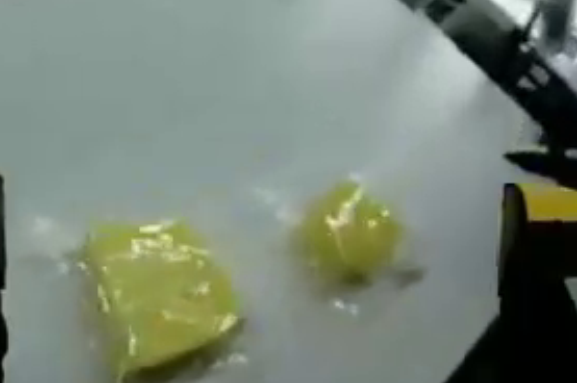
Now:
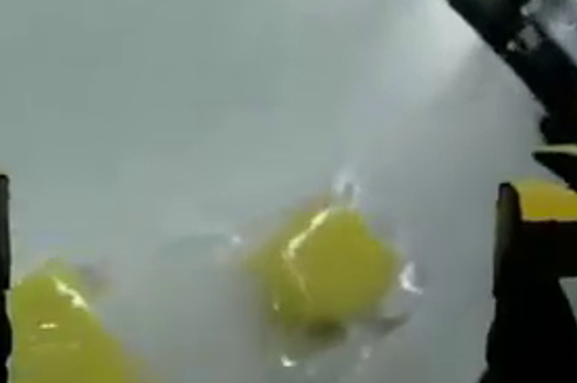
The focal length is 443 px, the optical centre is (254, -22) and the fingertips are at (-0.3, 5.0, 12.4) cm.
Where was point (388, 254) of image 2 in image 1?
[404, 226]
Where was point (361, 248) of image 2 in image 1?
[383, 216]
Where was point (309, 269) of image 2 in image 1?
[342, 227]
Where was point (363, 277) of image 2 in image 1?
[387, 236]
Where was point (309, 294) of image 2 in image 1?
[342, 246]
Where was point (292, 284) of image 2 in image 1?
[327, 238]
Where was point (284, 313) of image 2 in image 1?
[325, 259]
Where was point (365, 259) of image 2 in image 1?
[387, 223]
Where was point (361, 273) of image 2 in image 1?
[385, 233]
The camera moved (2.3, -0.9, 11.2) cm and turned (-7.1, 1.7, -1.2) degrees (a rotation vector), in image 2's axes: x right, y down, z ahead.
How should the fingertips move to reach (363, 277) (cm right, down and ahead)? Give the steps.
Same point in image 1: (387, 236)
Lens distortion: too large to triangulate
Depth by eye ≈ 21.0 cm
Right of the camera ≈ 6.4 cm
Down from the camera ≈ 17.5 cm
From the fingertips = (right, down, depth) - fingertips = (6.4, 17.5, 21.0) - (-0.3, 5.0, 12.4) = (6.7, 12.5, 8.6) cm
If I closed now, would that point be between the fingertips? no
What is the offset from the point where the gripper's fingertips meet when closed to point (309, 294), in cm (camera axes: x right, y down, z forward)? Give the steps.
Same point in image 1: (342, 246)
Lens distortion: too large to triangulate
Depth by eye ≈ 18.9 cm
Right of the camera ≈ 2.9 cm
Down from the camera ≈ 16.7 cm
From the fingertips = (right, down, depth) - fingertips = (2.9, 16.7, 18.9) - (-0.3, 5.0, 12.4) = (3.2, 11.7, 6.5) cm
If I closed now, would that point be between the fingertips? no
